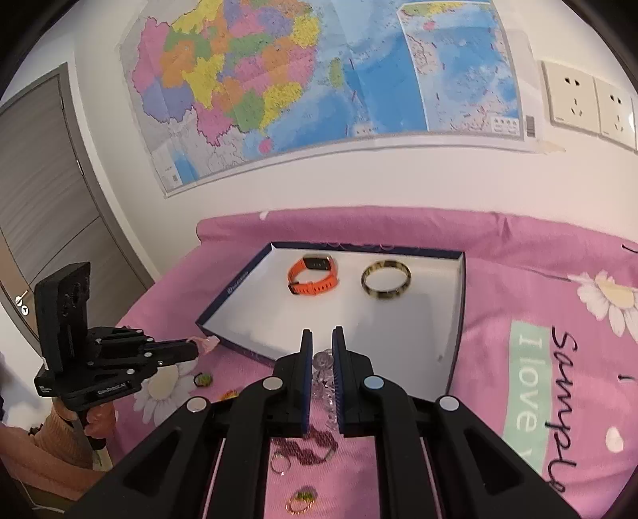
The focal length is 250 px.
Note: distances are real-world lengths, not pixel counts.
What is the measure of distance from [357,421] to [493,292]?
244mm

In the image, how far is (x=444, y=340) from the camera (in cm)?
20.8

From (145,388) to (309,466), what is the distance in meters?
0.26

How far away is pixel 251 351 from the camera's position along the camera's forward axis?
0.23m

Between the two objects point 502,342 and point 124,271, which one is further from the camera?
point 124,271

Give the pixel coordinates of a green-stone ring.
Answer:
(301,501)

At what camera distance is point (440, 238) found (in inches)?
12.60

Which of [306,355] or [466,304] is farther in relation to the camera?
[466,304]

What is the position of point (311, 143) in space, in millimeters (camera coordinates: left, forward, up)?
(14, 350, 212)

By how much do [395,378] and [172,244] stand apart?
1005 millimetres

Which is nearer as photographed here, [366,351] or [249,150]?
[366,351]

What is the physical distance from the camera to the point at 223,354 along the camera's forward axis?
27.6 centimetres

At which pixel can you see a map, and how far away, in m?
(319, 80), 0.269 m

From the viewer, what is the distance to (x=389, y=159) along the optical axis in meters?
0.31

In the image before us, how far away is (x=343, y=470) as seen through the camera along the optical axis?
14.5cm

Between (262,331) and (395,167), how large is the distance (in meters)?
0.29

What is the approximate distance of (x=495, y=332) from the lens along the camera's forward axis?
19.0cm

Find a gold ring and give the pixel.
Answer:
(279, 465)

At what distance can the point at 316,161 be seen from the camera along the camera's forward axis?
37.1cm

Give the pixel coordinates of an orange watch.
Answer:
(315,276)

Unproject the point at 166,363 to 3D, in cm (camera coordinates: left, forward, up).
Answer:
(13.8, 17.9, -7.8)

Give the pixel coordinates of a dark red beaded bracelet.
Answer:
[309, 445]

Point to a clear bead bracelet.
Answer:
(325,379)
